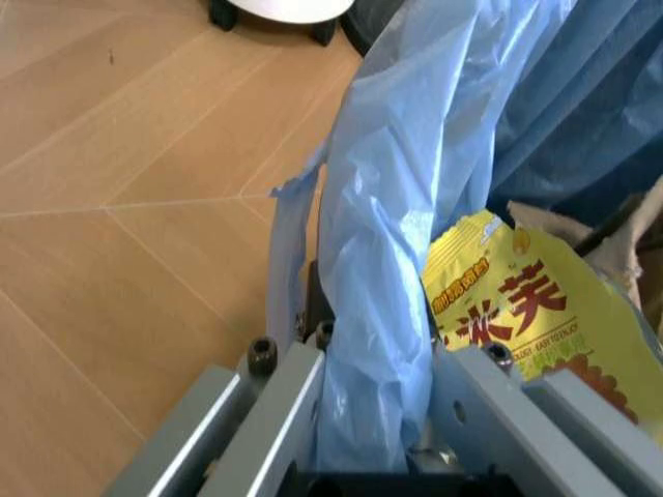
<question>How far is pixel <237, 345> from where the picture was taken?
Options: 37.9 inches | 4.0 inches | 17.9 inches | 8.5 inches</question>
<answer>17.9 inches</answer>
